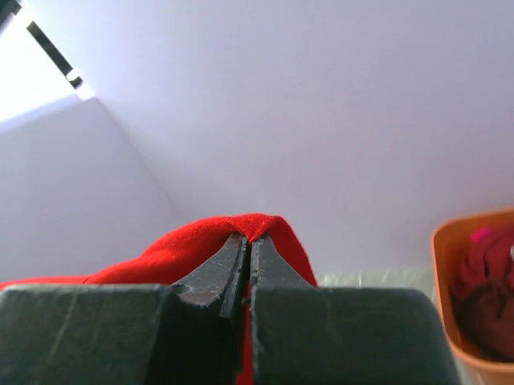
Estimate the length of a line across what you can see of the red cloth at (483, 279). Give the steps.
Actual span ≈ 22.1 cm
Endpoints: (483, 237), (483, 347)
Span in pixels = 347 - 237 = 110 px
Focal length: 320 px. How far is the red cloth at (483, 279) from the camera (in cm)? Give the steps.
Distance from the camera = focal length · actual span / span in pixels = 320 · 22.1 / 110 = 64.3 cm
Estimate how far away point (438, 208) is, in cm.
78.8
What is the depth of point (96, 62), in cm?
96.4
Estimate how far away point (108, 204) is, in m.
1.011
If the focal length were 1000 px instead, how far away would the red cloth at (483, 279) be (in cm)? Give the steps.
Distance from the camera = focal length · actual span / span in pixels = 1000 · 22.1 / 110 = 200.9 cm
